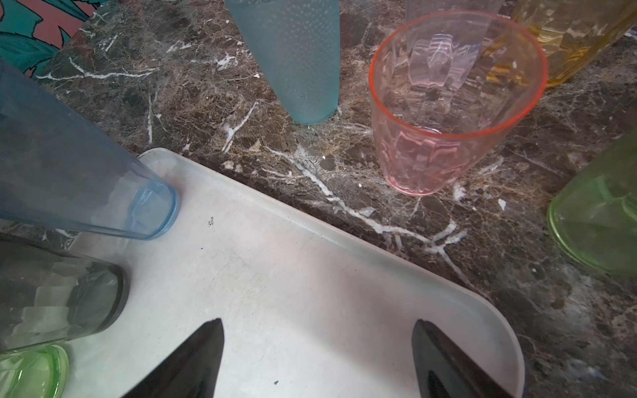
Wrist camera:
* **wrist cam up-down from the gripper's centerline to the short pink tumbler at (459, 71):** Up by 3.8 inches.
* **the tray at (319, 303) separation from fingertips:** 3.3 inches.
* **Up or down in image to aim the fingers at the teal tumbler at (290, 31):** Up.
* **the teal tumbler at (290, 31) depth along approach from the gripper tips:** 4.7 inches.
* **the teal tumbler at (290, 31) lateral displacement from the jaws:** Left by 0.5 inches.
